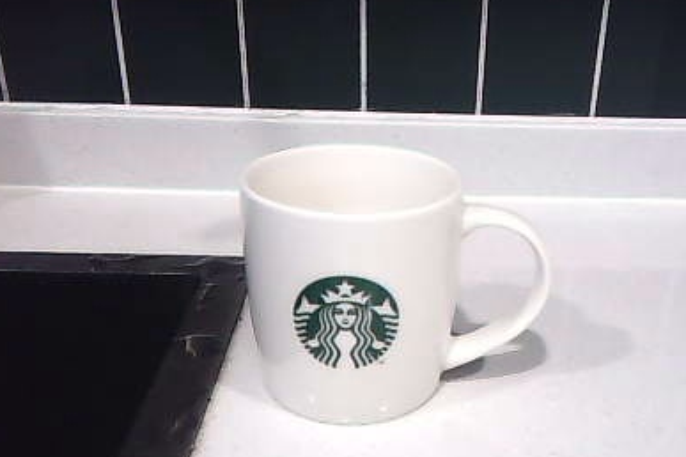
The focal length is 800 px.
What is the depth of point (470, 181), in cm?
55.1
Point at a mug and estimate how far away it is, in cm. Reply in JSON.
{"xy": [355, 227], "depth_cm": 27.6}
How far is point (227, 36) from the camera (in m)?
0.518
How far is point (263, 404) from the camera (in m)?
0.333
